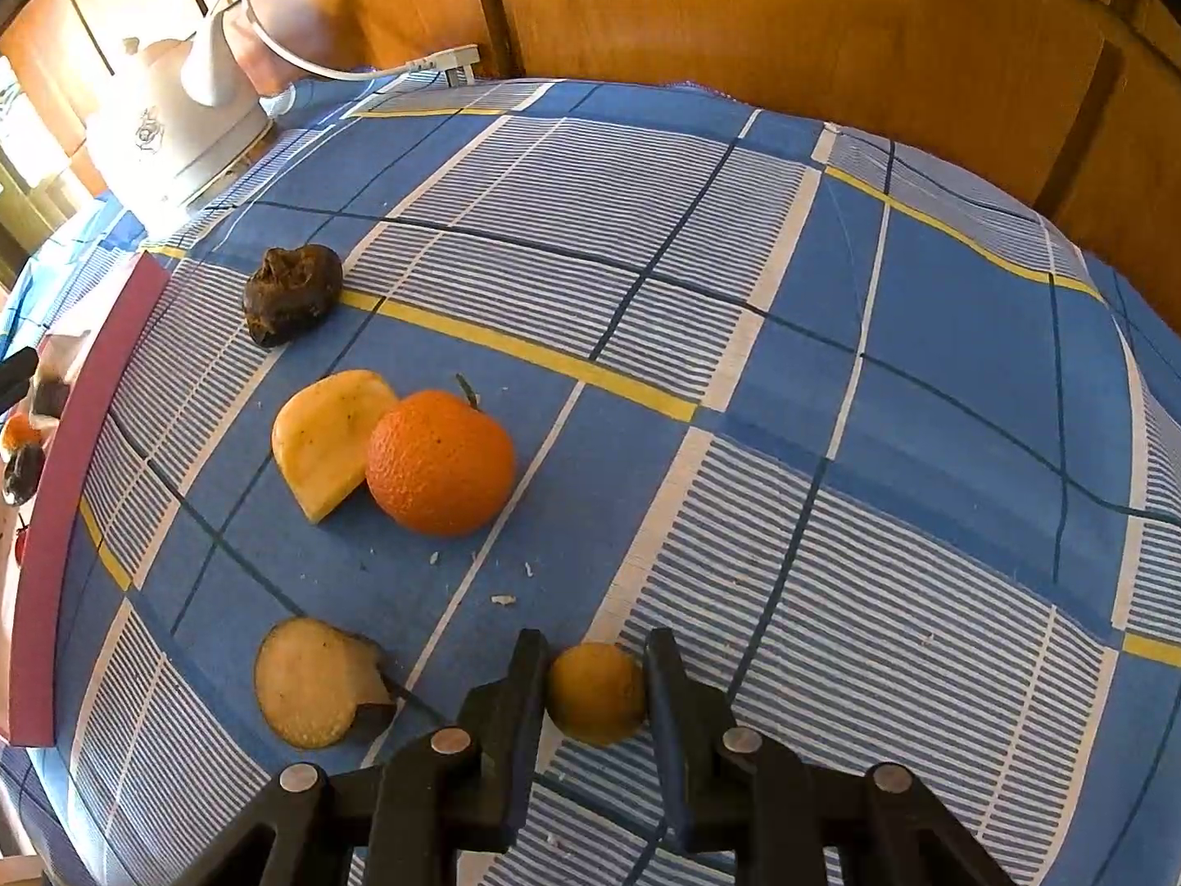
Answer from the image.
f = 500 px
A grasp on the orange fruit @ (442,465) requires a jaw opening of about four centimetres.
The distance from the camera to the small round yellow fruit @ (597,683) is eleven centimetres.
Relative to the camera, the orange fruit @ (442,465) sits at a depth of eleven centimetres.
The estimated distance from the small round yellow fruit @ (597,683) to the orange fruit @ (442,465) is six centimetres.
